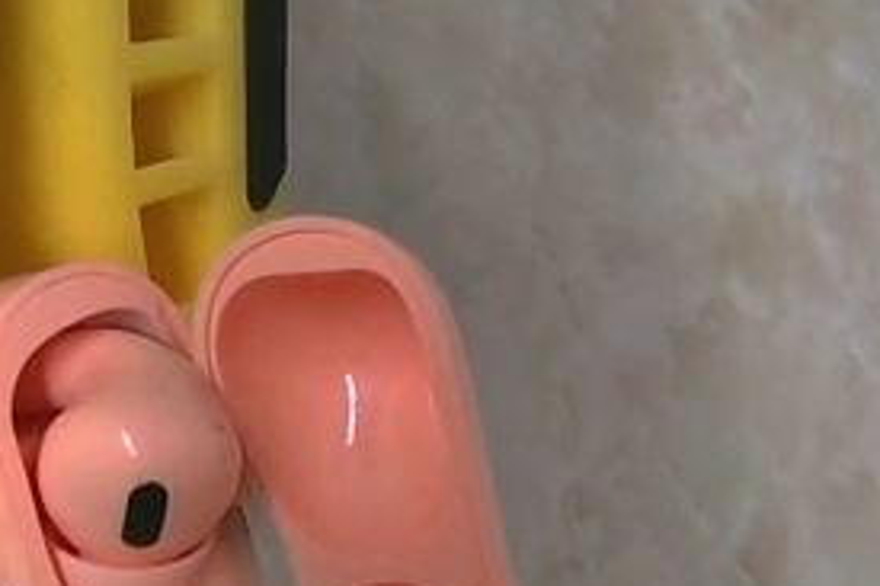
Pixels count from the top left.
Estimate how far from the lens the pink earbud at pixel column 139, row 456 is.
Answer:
Looks like 0.090 m.
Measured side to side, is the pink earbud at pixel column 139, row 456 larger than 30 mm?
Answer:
No.
